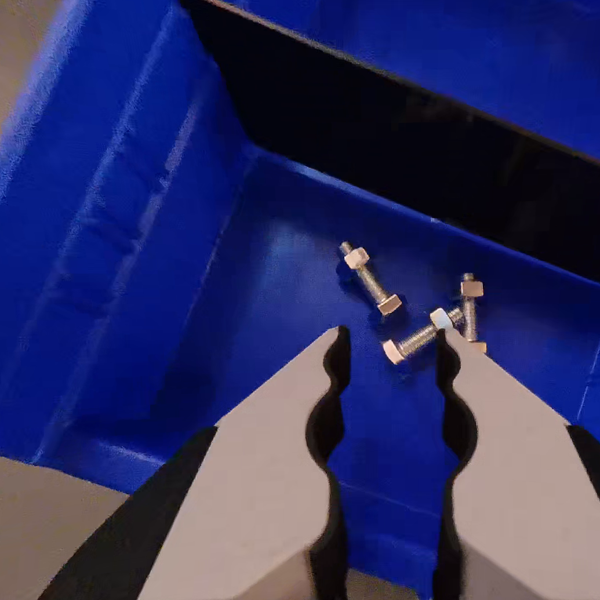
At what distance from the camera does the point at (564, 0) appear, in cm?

That's 24.1 centimeters.

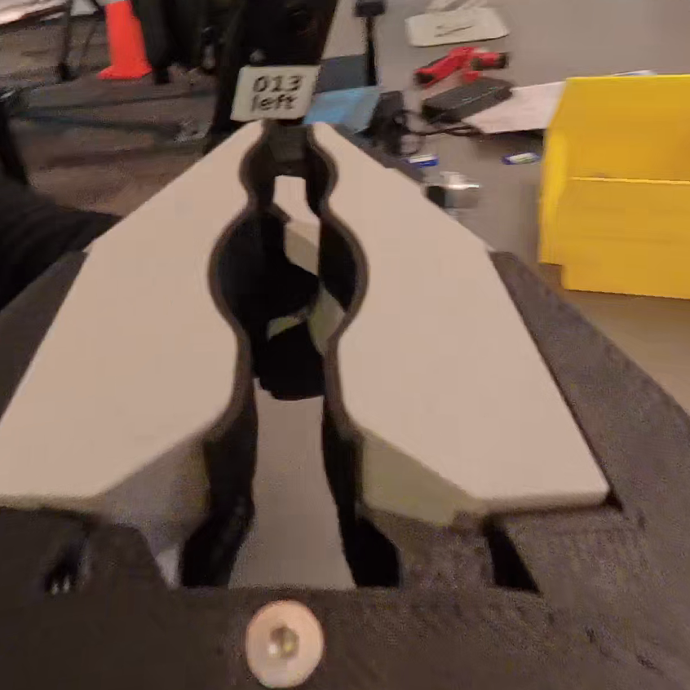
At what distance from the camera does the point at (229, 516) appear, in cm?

That's 38.4 centimeters.

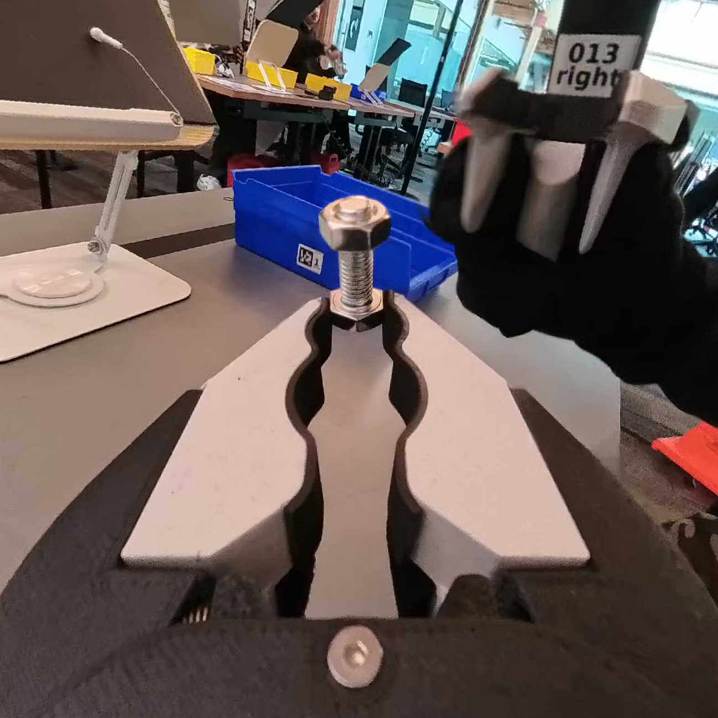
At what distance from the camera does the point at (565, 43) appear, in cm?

That's 23.4 centimeters.

